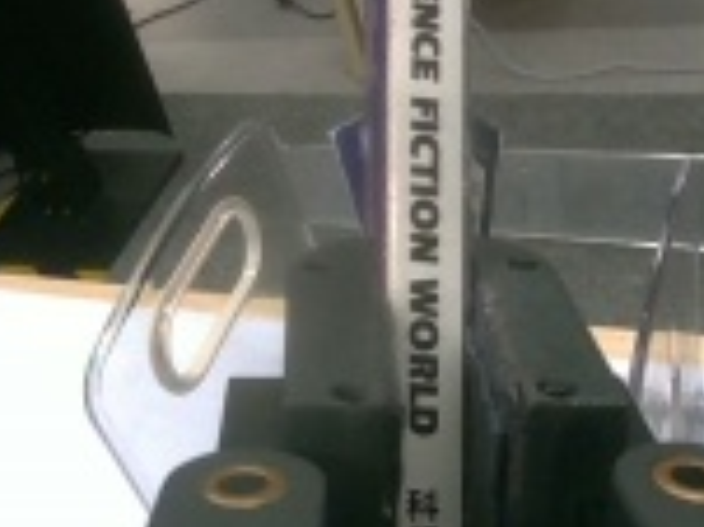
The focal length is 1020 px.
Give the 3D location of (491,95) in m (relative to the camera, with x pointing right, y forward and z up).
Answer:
(0.240, 1.753, 0.290)

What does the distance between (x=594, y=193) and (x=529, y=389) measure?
0.952 feet

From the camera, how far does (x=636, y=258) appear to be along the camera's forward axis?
0.40 metres

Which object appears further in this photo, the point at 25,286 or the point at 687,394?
the point at 25,286

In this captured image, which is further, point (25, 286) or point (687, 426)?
point (25, 286)

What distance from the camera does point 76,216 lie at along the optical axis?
5.644ft

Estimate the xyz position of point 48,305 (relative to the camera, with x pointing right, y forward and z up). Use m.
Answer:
(-0.172, 0.571, -0.024)

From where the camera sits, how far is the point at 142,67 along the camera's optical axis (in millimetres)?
1564

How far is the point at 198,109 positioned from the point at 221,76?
0.11 m

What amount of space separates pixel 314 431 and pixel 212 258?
1.088 ft

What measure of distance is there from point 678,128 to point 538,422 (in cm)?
159.5

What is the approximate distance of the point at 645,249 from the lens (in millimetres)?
363

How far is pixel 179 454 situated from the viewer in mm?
351

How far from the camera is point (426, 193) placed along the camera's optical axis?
0.09m

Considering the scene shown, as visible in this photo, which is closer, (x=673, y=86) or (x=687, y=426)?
(x=687, y=426)

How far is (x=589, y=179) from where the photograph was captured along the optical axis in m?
0.35

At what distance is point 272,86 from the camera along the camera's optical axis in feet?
6.31

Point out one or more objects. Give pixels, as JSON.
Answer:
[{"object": "clear acrylic holder", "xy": [207, 272]}]
